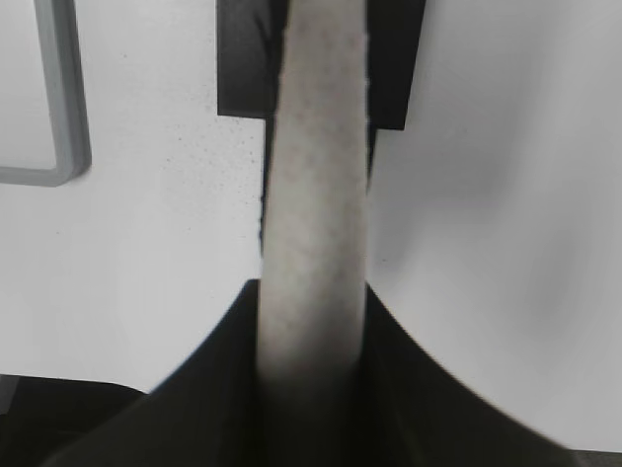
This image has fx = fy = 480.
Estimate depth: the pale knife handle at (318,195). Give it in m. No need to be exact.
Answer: I'd estimate 0.08 meters.
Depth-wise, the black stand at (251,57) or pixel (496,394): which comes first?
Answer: The black stand at (251,57), I think.
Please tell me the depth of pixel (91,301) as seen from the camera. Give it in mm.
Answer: I'd say 245 millimeters.
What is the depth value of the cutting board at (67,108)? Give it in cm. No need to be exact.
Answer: 19 centimeters or so.
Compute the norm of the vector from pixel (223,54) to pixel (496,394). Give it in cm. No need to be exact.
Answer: Around 23 centimeters, point to point.
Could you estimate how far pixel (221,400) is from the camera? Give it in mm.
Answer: Its depth is about 71 millimeters.
